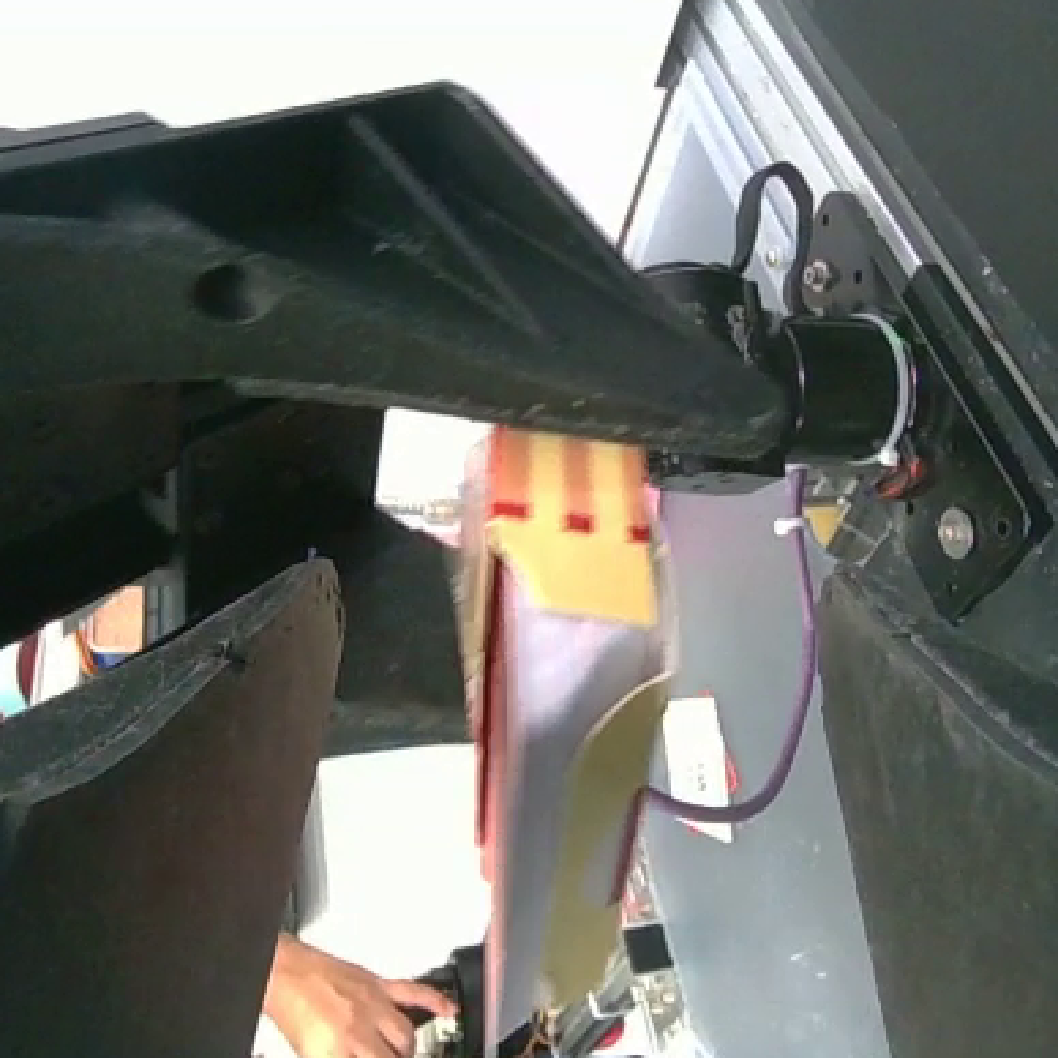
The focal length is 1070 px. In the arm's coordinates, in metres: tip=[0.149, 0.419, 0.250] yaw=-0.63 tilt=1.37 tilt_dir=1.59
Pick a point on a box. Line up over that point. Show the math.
Box: at (557, 732)
Spot straight below the gripper: (574, 586)
Error right in the picture ≈ 0.016 m
Error up in the picture ≈ -0.017 m
Picture right, in the arm's axes = (cos(yaw), sin(yaw)) = (cos(-0.63), sin(-0.63)) = (0.808, -0.589)
Picture up, in the arm's axes = (-sin(yaw), cos(yaw)) = (0.589, 0.808)
Move = error right × picture right + error up × picture up = 0.016 × (0.808, -0.589) + (-0.017) × (0.589, 0.808) = (0.003, -0.023) m
Goal = tip + move = (0.149, 0.419) + (0.003, -0.023) = (0.152, 0.396) m
Length of the move = √(0.003² + (-0.023)²) = 0.023 m
Lined up before the move (within 0.02 m)? 0.023 ≥ 0.02, so no
